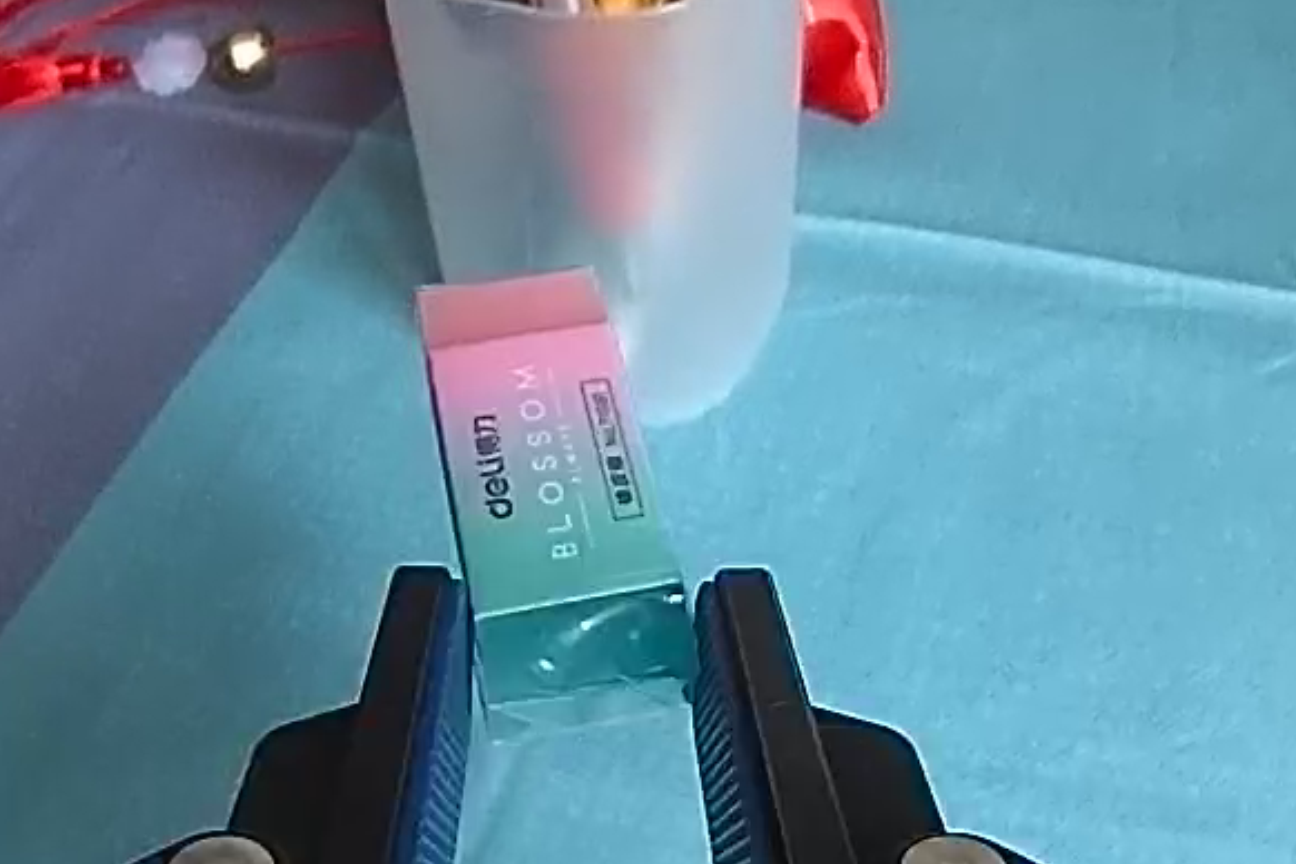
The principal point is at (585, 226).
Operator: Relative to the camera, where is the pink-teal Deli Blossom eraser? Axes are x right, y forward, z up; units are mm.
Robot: [-2, 126, -22]
